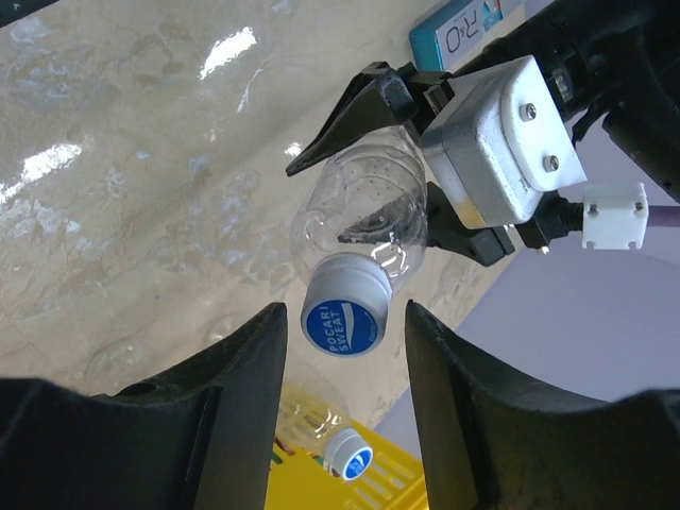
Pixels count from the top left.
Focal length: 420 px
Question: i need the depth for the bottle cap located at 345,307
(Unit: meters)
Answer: ~0.141 meters

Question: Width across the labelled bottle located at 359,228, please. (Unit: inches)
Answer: ~2.3 inches

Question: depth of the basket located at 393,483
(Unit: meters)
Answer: ~0.383 meters

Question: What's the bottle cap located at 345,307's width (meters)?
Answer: ~0.029 meters

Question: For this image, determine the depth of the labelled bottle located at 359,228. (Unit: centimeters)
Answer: ~16.8 centimeters

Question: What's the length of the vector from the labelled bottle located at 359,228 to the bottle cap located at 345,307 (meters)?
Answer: ~0.040 meters

